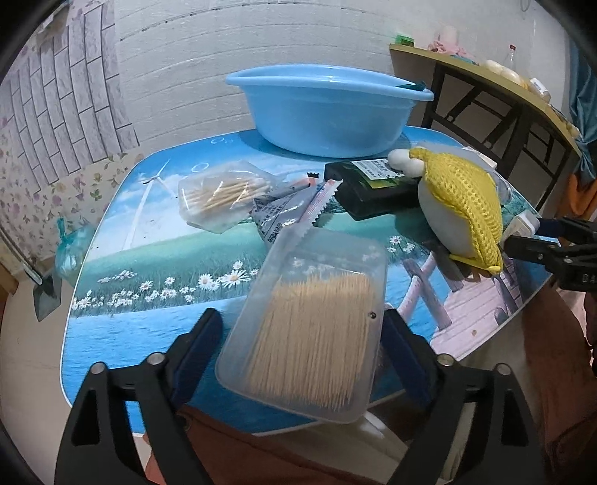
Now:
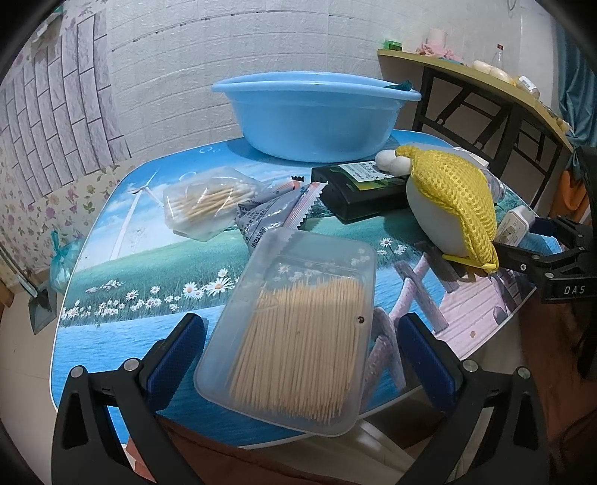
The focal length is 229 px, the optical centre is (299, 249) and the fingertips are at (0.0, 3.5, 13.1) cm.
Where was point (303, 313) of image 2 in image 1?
[317, 307]
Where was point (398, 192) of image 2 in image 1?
[409, 191]
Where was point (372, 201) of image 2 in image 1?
[384, 199]
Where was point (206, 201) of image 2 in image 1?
[221, 194]
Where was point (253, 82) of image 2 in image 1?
[266, 77]
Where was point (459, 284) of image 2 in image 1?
[464, 283]
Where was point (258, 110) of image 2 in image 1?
[271, 104]
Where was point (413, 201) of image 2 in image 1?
[424, 202]
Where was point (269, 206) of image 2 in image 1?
[286, 202]
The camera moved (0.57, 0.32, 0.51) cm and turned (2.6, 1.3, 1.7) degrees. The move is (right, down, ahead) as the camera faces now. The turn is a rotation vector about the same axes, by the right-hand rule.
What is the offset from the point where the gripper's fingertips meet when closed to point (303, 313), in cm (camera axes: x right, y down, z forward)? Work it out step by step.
Match in image 1: (317, 307)
Lens distortion: small
Corrected for the turn = (317, 307) rotated by (-2.6, -1.3, -1.7) degrees = (314, 318)
Shift in x = 314 - 303 = 11 px
Pixels from centre = 314 - 299 = 15 px
Depth = (focal length · move right - pixels from centre · move ahead) / shift = (229 · 0.57 - 15 · 0.51) / 11 = (130.53 - 7.65) / 11 = 122.88 / 11 = 11.2 cm
Right of the camera = (x - centre x) · depth / focal length = (303 - 299) · 11.2 / 229 = 0.2 cm
Down from the camera = (y - centre y) · depth / focal length = (313 - 249) · 11.2 / 229 = 3.1 cm
From the fingertips = (right, down, depth) - fingertips = (0.2, 3.1, 11.2) - (0.0, 3.5, 13.1) = (0.2, -0.4, -1.9) cm
If I closed now, would that point be between the fingertips? yes
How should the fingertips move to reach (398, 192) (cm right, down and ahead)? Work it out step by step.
Match in image 1: (409, 191)
Lens distortion: too large to triangulate
Depth by eye ≈ 17.0 cm
Right of the camera ≈ 8.1 cm
Down from the camera ≈ -4.7 cm
From the fingertips = (right, down, depth) - fingertips = (8.1, -4.7, 17.0) - (0.0, 3.5, 13.1) = (8.1, -8.2, 3.9) cm
If I closed now, would that point be between the fingertips? no
